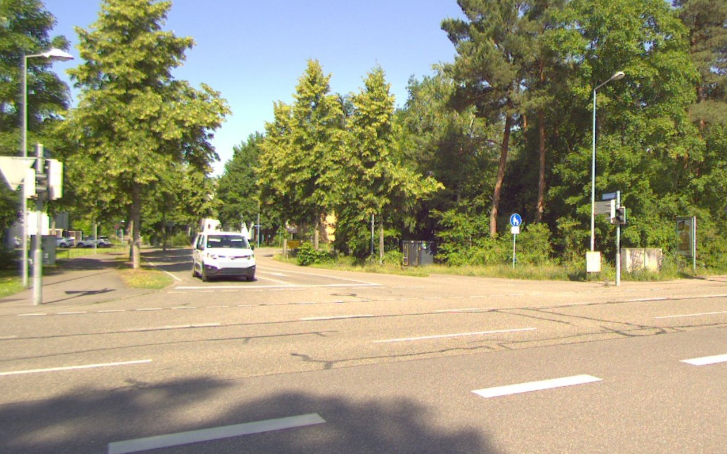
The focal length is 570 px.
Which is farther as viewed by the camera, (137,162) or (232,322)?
(137,162)

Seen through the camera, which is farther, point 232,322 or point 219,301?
point 219,301

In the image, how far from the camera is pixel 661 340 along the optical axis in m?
7.38

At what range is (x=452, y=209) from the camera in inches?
1472

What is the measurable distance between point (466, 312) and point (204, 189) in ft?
228

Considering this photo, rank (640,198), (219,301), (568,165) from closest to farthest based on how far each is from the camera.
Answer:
(219,301)
(640,198)
(568,165)

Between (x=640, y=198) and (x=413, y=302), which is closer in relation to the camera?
(x=413, y=302)

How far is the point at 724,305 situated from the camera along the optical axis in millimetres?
11473

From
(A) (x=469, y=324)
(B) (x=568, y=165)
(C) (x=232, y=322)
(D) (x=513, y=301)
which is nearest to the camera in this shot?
(A) (x=469, y=324)

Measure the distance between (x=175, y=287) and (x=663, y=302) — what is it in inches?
514

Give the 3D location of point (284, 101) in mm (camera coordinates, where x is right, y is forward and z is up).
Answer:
(-5547, 41454, 8596)

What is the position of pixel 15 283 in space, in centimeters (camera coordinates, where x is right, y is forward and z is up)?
(-1048, 1866, -167)

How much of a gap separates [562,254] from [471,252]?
6264mm

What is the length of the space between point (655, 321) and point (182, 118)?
67.0ft

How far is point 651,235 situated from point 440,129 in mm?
16786

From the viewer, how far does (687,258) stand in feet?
89.9

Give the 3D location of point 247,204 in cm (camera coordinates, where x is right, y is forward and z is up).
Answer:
(-1572, 8075, 296)

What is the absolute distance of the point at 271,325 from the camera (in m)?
9.66

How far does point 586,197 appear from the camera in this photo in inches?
1098

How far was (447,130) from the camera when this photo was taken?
3650cm

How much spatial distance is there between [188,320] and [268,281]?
30.7 feet

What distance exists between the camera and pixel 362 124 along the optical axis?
1160 inches

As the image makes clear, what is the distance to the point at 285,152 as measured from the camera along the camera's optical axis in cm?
4135
